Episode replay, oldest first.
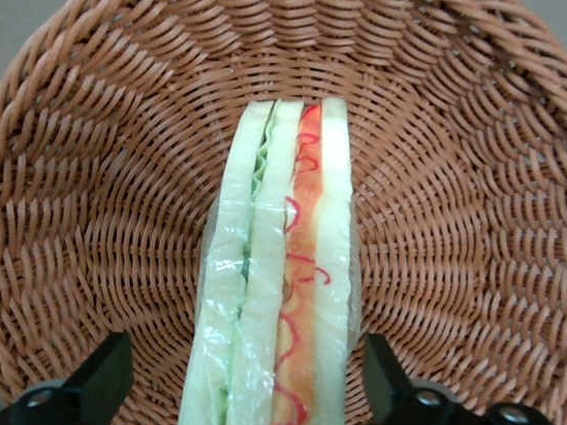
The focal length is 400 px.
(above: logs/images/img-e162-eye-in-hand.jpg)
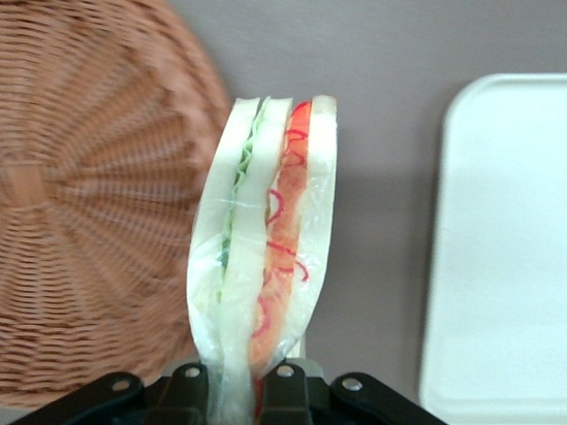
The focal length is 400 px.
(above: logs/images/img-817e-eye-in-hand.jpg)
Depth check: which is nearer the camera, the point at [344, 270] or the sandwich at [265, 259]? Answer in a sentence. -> The sandwich at [265, 259] is closer.
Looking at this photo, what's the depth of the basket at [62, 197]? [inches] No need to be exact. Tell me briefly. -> About 10 in.
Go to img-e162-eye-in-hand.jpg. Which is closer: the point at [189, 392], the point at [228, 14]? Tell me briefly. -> The point at [189, 392].
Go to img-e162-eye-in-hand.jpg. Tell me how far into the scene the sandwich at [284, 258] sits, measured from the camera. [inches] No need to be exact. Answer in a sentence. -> It's 5 in away.
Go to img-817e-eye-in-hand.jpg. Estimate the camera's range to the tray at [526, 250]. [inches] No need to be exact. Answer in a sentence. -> That's 11 in.
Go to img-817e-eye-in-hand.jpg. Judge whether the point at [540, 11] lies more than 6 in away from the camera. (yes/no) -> Yes.
